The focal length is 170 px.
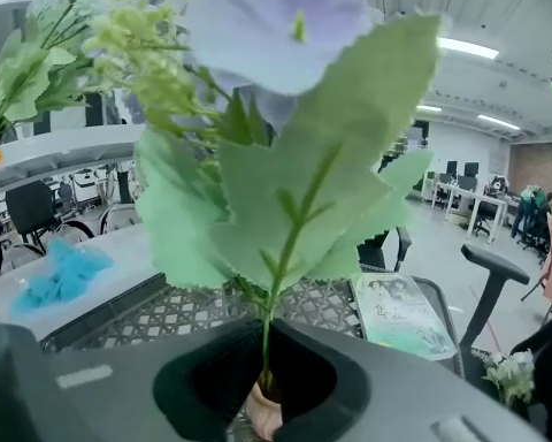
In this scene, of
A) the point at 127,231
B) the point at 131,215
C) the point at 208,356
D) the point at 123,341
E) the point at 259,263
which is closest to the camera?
the point at 208,356

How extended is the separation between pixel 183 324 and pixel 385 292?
0.390 metres

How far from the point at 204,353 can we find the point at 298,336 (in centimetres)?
4.4

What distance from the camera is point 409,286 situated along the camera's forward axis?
1.001 ft

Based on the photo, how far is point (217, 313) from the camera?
289 mm

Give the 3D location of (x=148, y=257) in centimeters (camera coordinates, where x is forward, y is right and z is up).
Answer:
(52.3, -45.0, -12.2)

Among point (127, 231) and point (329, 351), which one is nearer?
point (329, 351)

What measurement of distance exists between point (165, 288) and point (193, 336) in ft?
1.222

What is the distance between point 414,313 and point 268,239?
0.331 m

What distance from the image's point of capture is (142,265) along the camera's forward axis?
0.466m

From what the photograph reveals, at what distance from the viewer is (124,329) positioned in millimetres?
223

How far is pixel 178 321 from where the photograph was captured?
0.262m

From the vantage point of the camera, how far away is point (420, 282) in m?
0.325

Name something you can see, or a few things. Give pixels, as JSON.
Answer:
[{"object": "vase", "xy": [263, 410]}]

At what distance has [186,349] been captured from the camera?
0.055 meters

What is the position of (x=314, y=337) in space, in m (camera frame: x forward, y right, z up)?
(0.073, 0.019, -0.056)

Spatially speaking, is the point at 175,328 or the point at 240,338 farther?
the point at 175,328

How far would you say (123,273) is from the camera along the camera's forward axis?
0.409m
